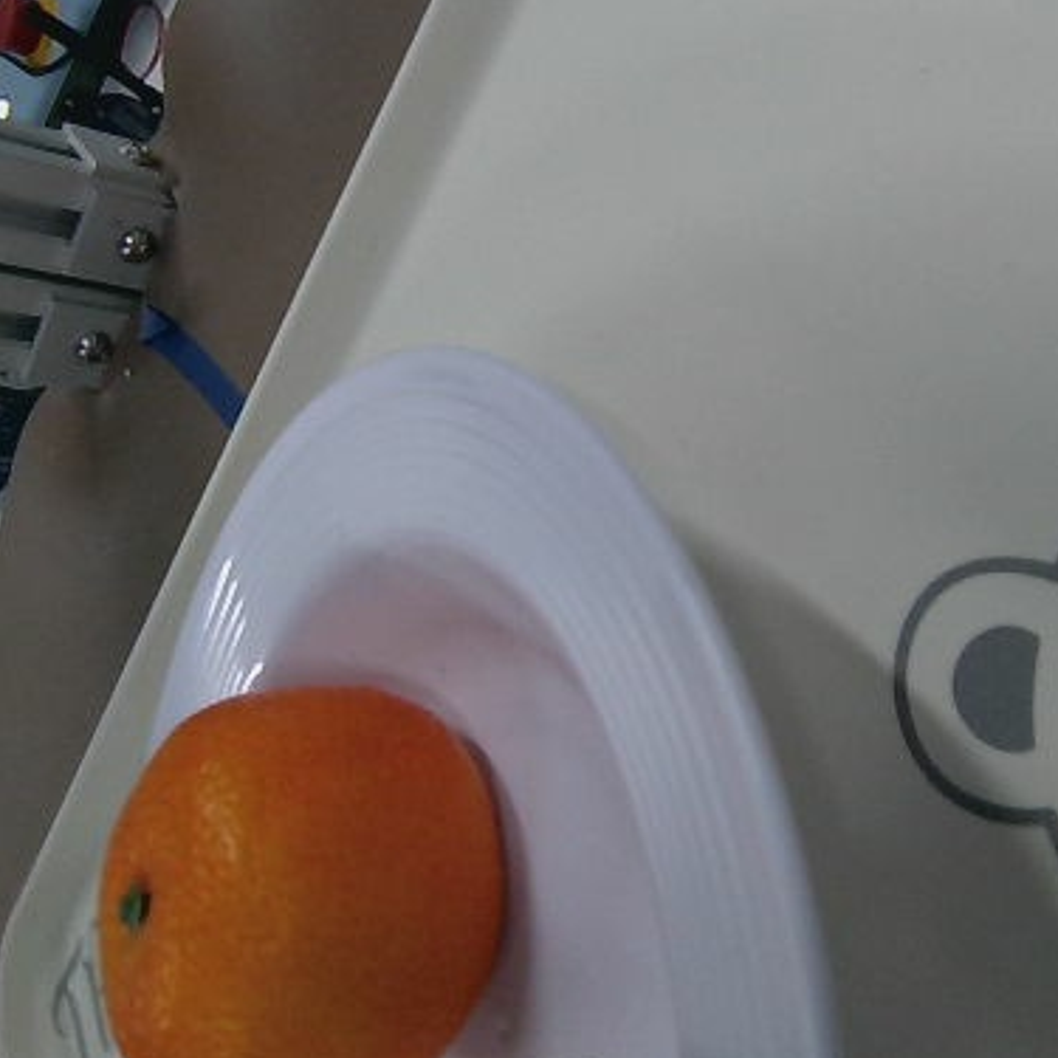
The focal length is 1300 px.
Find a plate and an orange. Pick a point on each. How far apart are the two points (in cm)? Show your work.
Plate: at (441, 543), depth ≈ 20.6 cm
Orange: at (303, 892), depth ≈ 19.0 cm
Difference in the image plane ≈ 5.3 cm
Depth difference = 20.6 − 19.0 = 1.6 cm
Distance = √(difference in the image plane² + depth difference²) = √(5.3² + 1.6²) = 5.5 cm
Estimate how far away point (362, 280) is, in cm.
28.9
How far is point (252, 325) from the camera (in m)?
0.325
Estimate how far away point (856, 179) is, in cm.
20.5
